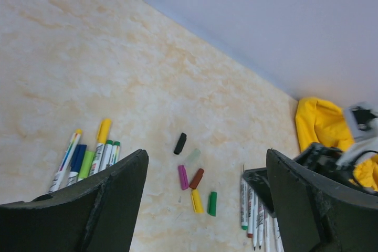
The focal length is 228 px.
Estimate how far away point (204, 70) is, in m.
0.533
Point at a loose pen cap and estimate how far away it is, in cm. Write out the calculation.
Pixel: (196, 178)
Edges: (191, 188), (202, 168)
Size in the image = √((202 − 191)² + (188 − 168)²) = 23 px
Actual size ≈ 4.1 cm
Distance = focal length × actual size / size in the image = 228 × 4.1 / 23 = 40.6 cm
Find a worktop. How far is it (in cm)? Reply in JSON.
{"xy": [59, 63], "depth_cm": 35.1}
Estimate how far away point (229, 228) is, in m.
0.415
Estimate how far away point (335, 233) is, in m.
0.067
